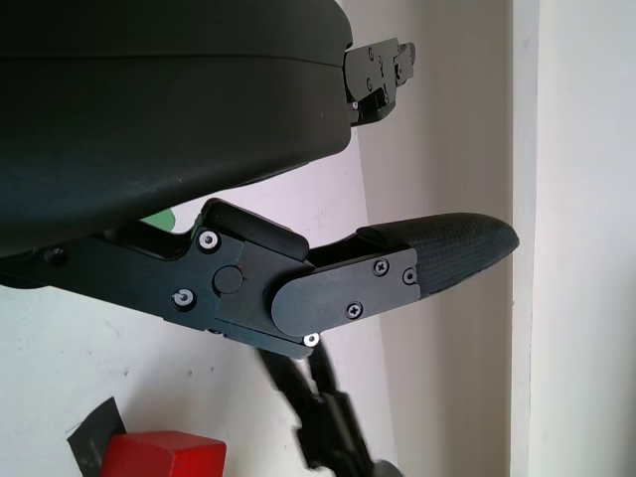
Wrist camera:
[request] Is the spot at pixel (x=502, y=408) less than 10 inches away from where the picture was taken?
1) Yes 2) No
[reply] 2
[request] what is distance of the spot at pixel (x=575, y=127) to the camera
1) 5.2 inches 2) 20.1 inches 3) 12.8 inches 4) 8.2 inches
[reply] 2
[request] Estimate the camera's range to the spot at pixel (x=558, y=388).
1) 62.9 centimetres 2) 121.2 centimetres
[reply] 1
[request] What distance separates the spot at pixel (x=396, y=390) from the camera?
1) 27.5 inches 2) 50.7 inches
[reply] 1
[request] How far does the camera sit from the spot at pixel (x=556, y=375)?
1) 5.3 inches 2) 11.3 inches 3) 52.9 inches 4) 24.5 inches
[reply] 4
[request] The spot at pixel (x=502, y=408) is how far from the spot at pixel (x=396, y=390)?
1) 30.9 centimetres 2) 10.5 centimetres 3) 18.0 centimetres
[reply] 3
